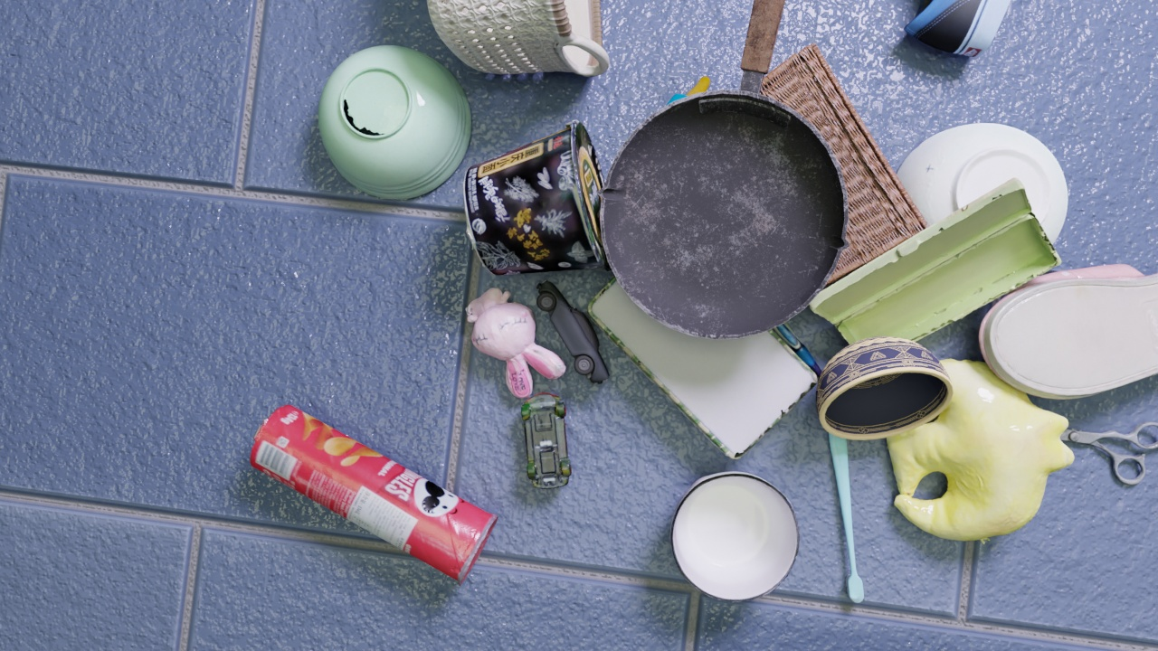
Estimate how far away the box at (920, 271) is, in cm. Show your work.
Edge pixels: (837, 329), (1038, 221)
True span across the line of sight ~ 19.7 cm
Span in pixels = sqrt((1038 - 837)**2 + (329 - 221)**2) = 228 px
Focal length ~ 830 px
Distance = focal length * true span / span in pixels = 830 * 19.7 / 228 = 71.7 cm
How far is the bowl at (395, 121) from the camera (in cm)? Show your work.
Edge pixels: (395, 46), (395, 199)
True span across the line of sight ~ 14.7 cm
Span in pixels = 199 - 46 = 153 px
Distance = focal length * true span / span in pixels = 830 * 14.7 / 153 = 79.7 cm
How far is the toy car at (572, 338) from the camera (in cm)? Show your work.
Edge pixels: (544, 281), (603, 381)
True span across the line of sight ~ 11.1 cm
Span in pixels = sqrt((603 - 544)**2 + (381 - 281)**2) = 116 px
Distance = focal length * true span / span in pixels = 830 * 11.1 / 116 = 79.4 cm
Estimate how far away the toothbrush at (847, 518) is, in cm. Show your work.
Edge pixels: (837, 437), (856, 604)
True span across the line of sight ~ 15.9 cm
Span in pixels = sqrt((856 - 837)**2 + (604 - 437)**2) = 168 px
Distance = focal length * true span / span in pixels = 830 * 15.9 / 168 = 78.6 cm
